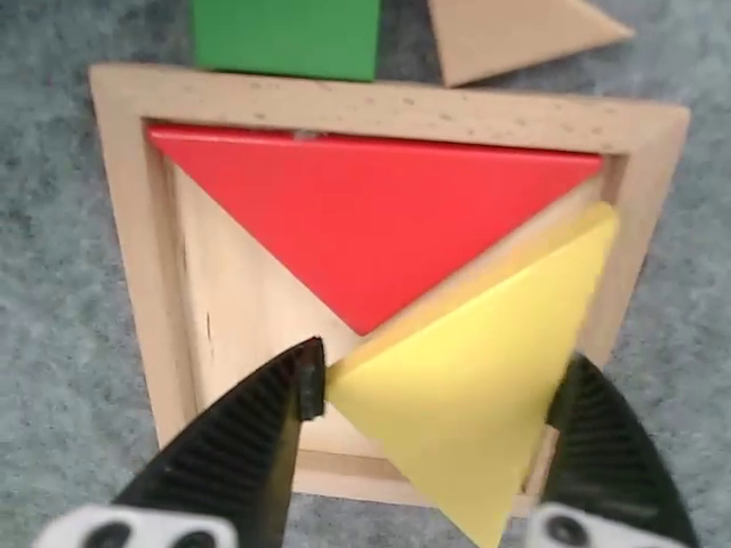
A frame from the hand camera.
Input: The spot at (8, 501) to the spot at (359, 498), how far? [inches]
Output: 5.3in
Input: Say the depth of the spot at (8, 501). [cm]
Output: 18.9cm
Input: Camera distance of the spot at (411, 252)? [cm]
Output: 11.9cm
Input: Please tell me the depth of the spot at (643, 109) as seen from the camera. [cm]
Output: 10.1cm
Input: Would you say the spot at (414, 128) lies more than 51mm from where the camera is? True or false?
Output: true
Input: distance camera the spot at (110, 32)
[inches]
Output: 4.3in
